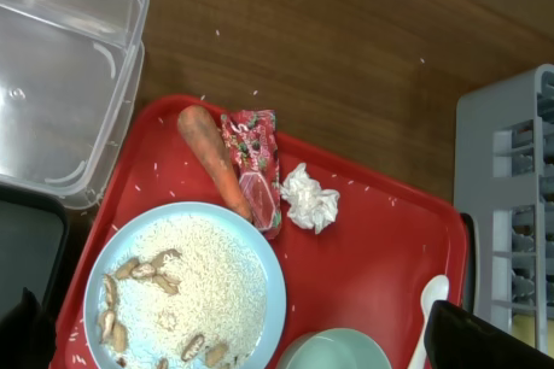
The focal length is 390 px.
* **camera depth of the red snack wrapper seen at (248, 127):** 16 in
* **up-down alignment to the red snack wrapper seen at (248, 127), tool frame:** 2 in down
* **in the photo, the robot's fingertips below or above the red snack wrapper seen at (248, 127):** below
